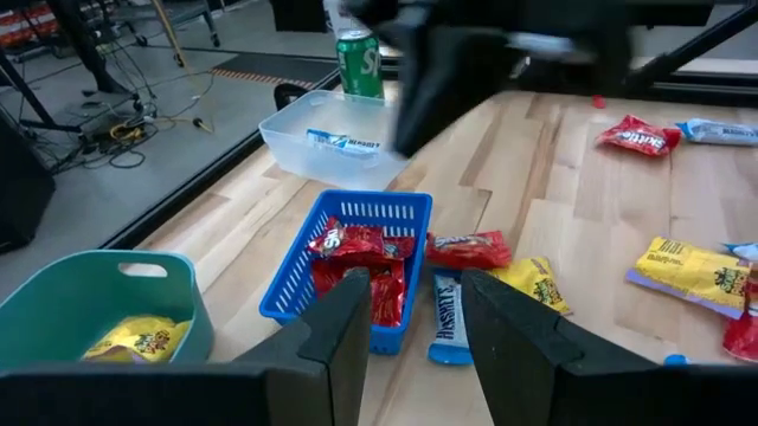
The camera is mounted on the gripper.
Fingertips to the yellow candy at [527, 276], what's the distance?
Around 246 mm.
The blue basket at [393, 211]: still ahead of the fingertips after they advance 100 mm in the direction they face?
Yep.
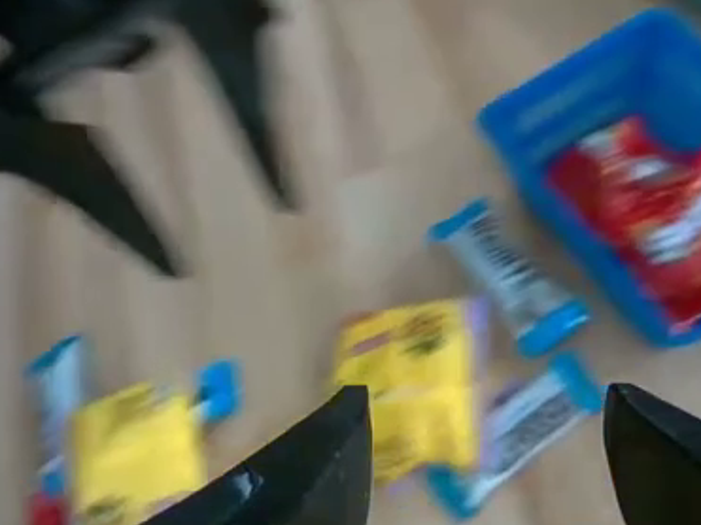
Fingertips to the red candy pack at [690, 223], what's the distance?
Around 210 mm.
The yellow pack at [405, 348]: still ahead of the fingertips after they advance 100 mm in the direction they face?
Yep.
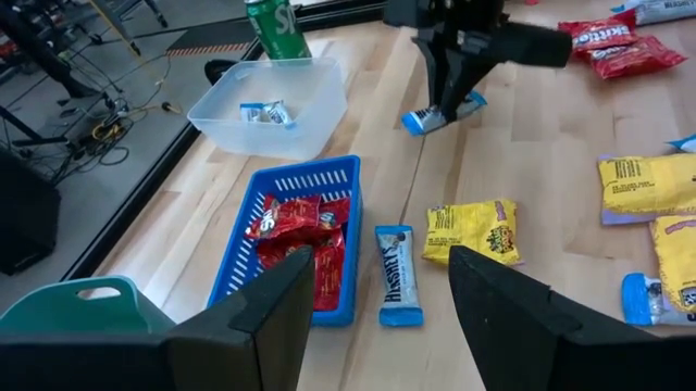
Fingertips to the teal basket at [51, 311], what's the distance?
Around 358 mm.
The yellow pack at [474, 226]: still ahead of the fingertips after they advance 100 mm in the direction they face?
Yep.
